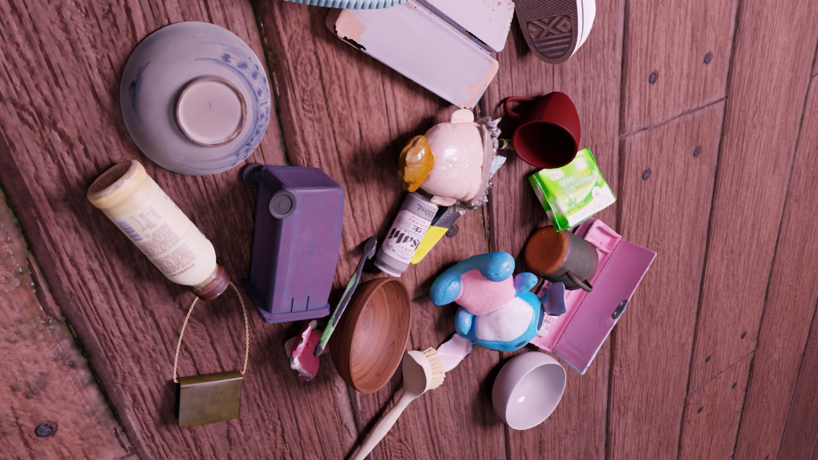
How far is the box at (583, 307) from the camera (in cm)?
94.5
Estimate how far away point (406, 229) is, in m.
0.732
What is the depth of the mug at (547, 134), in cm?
78.8
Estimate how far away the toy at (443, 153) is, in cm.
71.6
